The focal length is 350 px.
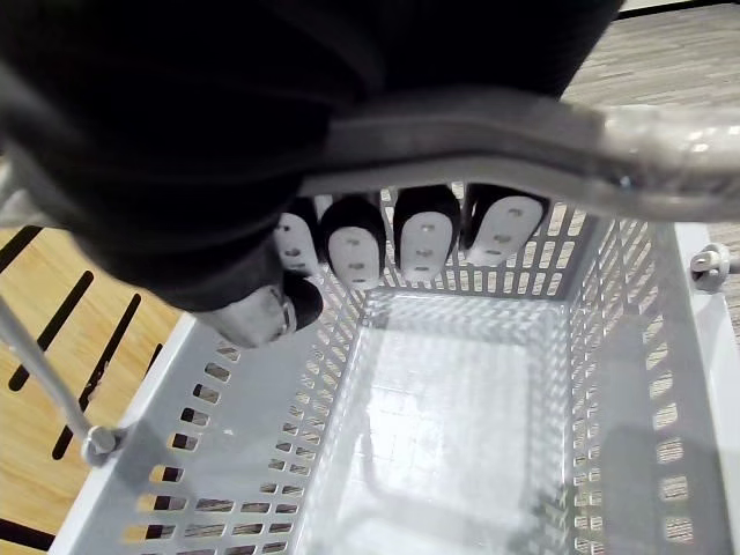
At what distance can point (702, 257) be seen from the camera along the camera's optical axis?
13.1 centimetres

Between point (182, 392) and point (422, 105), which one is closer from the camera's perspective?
point (422, 105)

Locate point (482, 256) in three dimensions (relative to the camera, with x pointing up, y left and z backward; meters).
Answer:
(0.010, -0.035, -0.101)

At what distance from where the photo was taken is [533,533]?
0.267 m

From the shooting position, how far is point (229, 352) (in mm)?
204

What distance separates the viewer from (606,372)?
0.218 metres

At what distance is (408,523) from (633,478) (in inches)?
7.52

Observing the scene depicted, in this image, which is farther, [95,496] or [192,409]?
[192,409]

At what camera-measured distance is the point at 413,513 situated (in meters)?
0.294

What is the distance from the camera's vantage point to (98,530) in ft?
0.439

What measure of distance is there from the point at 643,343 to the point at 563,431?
6.39 inches

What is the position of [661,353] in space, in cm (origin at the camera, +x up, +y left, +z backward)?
(-2.6, -12.6, -14.6)

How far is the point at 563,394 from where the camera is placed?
0.305m

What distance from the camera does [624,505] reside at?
16.4 centimetres

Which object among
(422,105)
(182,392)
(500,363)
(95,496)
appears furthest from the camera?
(500,363)

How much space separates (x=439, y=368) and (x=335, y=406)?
0.361ft

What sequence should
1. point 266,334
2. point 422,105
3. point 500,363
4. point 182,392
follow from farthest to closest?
point 500,363 → point 182,392 → point 266,334 → point 422,105

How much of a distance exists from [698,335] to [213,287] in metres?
0.159

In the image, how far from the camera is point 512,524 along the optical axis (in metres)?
0.274

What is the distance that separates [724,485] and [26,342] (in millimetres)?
252

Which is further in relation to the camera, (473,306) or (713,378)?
(473,306)

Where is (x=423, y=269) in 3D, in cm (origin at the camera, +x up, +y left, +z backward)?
(0.6, -1.9, -10.4)

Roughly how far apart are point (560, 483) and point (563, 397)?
6.9 cm
